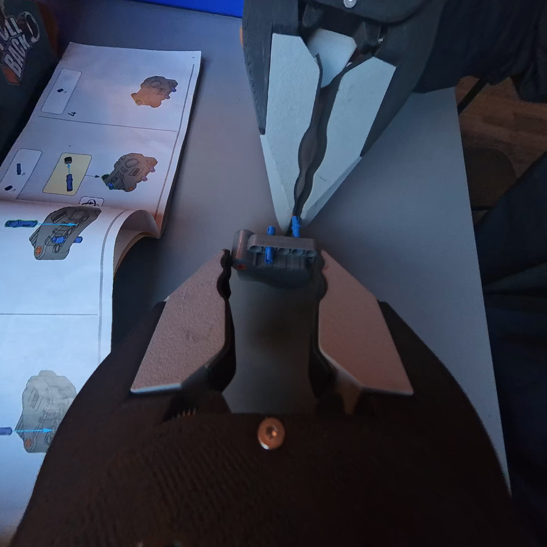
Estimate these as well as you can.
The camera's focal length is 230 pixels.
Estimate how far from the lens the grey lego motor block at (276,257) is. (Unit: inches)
5.4 inches
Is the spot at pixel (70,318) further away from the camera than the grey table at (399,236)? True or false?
false
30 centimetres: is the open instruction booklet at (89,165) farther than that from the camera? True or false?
false
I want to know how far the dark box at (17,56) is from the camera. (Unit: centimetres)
17.9 centimetres
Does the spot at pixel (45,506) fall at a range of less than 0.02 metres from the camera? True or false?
false
